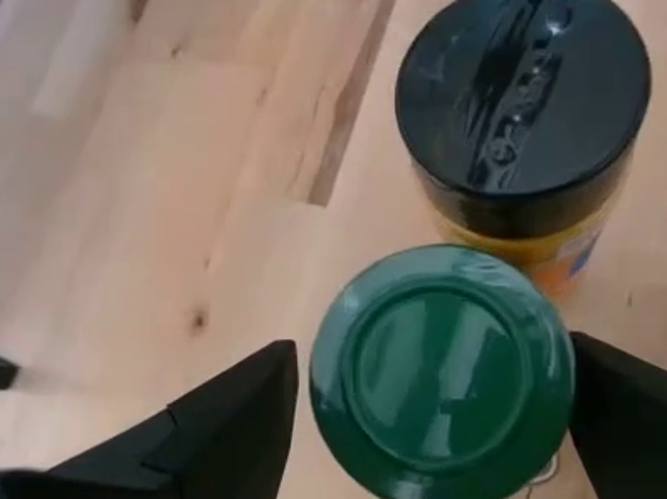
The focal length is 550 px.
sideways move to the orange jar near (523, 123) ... 0.6 in right.
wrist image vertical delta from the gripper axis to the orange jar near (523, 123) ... 1.9 in up.
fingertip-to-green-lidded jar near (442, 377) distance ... 0.8 in.
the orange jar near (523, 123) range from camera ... 3.7 in.
